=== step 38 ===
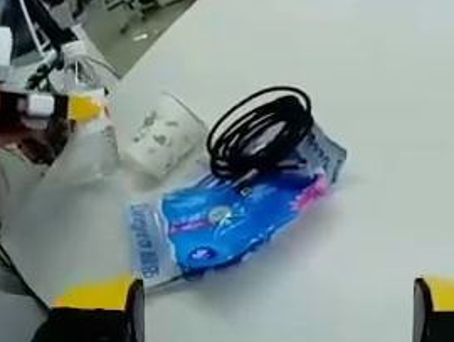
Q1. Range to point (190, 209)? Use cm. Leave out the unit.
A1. 27.2

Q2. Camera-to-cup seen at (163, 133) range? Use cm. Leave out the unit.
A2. 37.2

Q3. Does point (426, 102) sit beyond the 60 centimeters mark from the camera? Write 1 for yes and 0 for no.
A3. 0

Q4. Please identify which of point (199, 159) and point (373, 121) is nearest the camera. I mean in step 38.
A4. point (373, 121)

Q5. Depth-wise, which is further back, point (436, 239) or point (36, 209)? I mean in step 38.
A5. point (36, 209)

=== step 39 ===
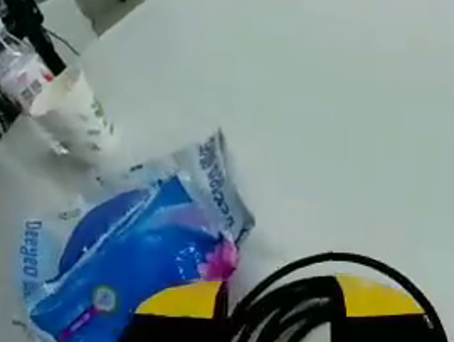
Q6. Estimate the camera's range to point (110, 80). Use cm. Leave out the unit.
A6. 47.4

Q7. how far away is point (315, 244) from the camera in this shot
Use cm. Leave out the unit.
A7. 19.6

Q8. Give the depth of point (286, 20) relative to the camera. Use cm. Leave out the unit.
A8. 38.6

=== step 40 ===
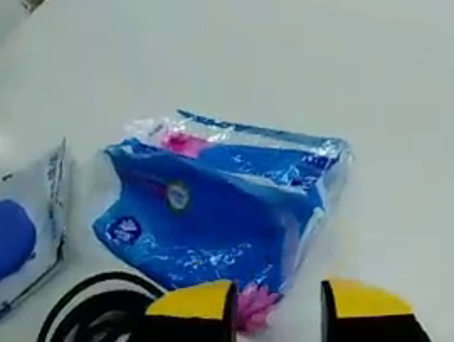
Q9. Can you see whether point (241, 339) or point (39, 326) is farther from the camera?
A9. point (39, 326)

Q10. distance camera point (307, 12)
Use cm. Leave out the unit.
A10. 29.9

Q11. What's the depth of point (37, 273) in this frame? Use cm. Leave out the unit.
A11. 23.8

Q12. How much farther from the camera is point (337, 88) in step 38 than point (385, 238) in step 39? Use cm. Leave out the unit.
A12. 17.4

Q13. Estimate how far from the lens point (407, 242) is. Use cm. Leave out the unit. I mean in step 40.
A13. 16.5

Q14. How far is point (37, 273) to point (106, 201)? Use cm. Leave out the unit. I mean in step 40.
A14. 8.2

